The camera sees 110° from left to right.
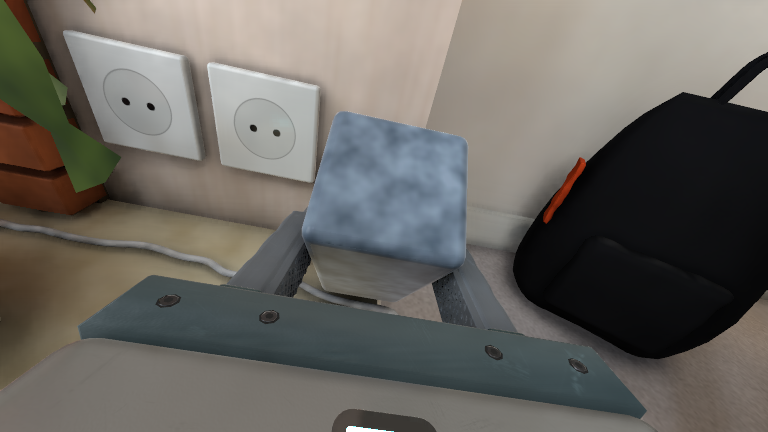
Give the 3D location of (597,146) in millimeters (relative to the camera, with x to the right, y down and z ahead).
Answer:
(453, -148, 581)

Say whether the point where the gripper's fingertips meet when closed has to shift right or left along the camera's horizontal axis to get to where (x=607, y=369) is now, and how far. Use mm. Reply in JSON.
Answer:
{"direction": "right", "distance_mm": 66}

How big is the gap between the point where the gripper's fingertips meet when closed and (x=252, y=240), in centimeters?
14.5

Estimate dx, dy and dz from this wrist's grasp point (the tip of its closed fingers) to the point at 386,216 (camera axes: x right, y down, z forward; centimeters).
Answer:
(0.6, -0.1, -9.5)

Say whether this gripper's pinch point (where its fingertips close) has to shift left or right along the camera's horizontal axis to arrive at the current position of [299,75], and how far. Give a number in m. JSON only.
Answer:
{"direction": "left", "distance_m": 0.060}

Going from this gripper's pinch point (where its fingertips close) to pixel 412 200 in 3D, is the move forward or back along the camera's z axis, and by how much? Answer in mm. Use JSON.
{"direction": "back", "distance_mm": 90}

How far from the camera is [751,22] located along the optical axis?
45.5 centimetres

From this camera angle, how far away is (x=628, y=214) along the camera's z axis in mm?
444

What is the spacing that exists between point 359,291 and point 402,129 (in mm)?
129

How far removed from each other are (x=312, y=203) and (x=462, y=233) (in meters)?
0.064

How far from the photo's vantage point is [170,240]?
0.253 metres

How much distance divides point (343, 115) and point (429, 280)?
0.301 ft

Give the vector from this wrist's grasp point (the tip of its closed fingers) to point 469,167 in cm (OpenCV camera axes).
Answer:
(19.8, -11.1, 41.1)

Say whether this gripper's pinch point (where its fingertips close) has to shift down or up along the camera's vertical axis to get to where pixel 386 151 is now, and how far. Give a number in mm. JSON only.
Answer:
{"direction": "up", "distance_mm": 31}

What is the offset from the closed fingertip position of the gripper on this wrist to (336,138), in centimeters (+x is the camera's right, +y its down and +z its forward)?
(-1.7, -3.7, -8.3)

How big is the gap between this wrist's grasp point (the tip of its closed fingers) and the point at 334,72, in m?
0.116

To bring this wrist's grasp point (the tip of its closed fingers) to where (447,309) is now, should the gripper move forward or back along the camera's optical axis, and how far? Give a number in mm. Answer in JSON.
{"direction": "back", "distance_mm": 80}

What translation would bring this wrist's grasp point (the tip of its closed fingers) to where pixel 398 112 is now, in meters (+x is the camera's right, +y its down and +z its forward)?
(0.017, -0.086, 0.015)

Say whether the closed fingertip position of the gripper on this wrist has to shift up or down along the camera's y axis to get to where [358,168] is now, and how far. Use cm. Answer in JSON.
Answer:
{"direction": "up", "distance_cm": 2.2}

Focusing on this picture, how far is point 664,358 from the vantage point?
0.542m
